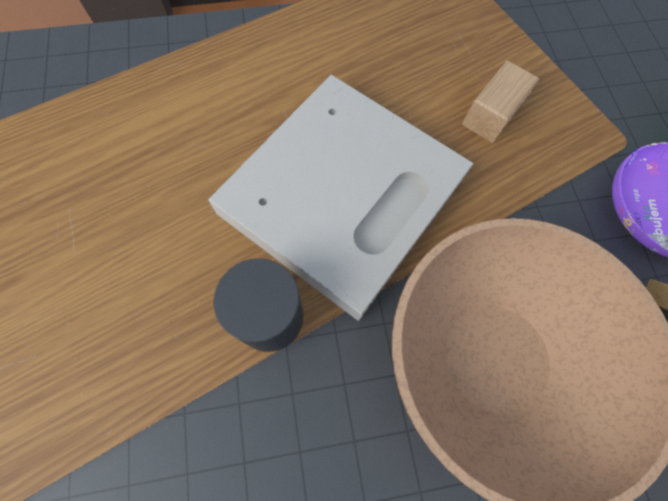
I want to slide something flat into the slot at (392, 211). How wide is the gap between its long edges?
about 0.9 inches
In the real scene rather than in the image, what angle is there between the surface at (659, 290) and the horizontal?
about 90°
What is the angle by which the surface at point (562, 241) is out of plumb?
about 10°
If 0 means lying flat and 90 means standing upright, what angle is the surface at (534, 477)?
about 53°
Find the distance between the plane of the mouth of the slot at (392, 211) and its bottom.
about 0.3 inches
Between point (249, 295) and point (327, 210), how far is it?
about 3.0 inches
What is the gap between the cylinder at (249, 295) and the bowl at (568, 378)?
about 1.8 inches
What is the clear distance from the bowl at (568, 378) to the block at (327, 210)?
about 0.7 inches
